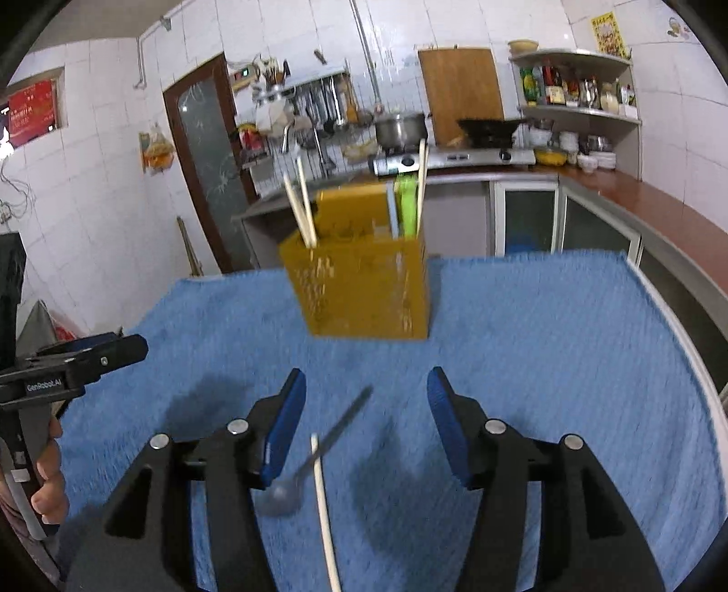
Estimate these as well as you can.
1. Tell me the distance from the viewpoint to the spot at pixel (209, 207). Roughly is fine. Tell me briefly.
Roughly 186 cm.
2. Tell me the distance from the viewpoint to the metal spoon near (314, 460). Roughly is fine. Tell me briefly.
Roughly 21 cm.
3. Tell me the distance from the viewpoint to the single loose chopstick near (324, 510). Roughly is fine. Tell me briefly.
Roughly 17 cm.
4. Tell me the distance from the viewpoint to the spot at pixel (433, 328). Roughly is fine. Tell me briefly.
Roughly 31 cm.
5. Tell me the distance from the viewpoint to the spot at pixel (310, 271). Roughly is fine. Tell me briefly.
Roughly 29 cm.
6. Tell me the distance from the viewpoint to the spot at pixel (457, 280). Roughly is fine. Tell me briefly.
Roughly 38 cm.
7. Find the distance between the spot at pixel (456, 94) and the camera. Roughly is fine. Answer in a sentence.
Its depth is about 117 cm.
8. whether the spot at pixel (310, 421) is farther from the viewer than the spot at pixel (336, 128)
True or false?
False.
